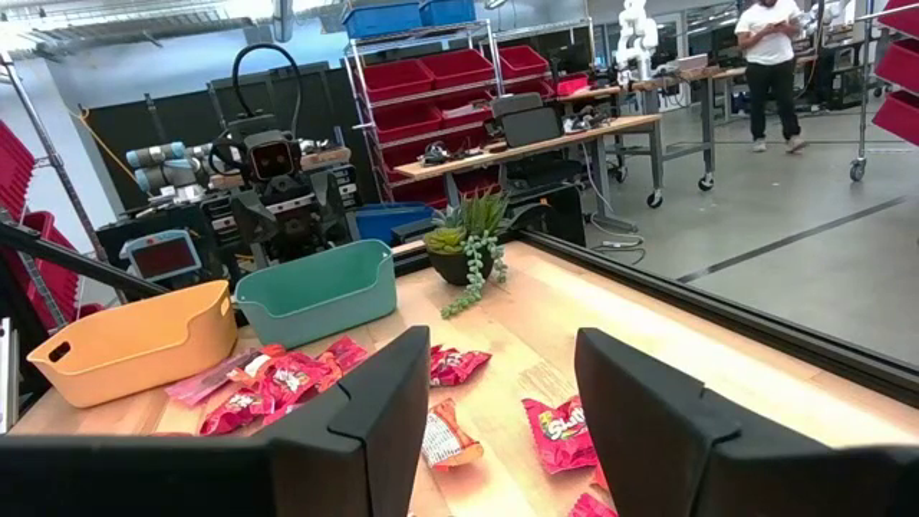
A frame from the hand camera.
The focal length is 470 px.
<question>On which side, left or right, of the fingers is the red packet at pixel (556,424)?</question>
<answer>For the red packet at pixel (556,424), it's right.</answer>
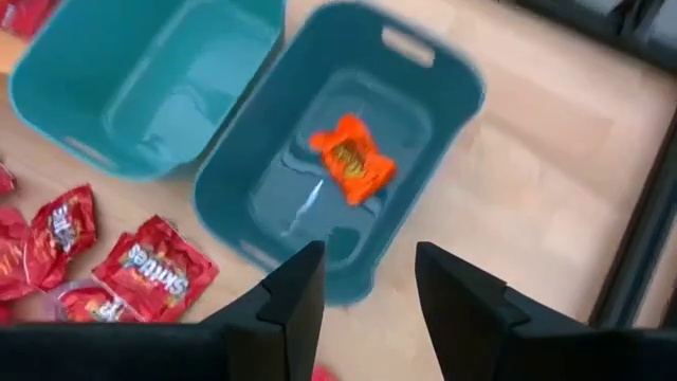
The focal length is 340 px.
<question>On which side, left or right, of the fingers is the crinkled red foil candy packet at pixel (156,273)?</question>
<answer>For the crinkled red foil candy packet at pixel (156,273), it's left.</answer>
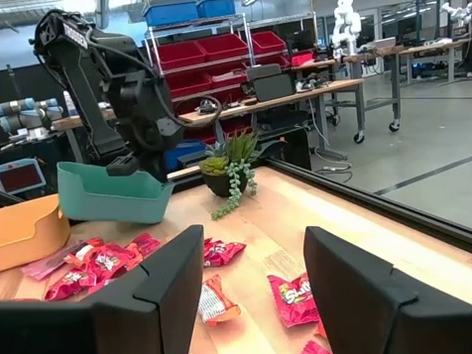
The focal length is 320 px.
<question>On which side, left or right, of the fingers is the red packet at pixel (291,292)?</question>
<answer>For the red packet at pixel (291,292), it's right.</answer>
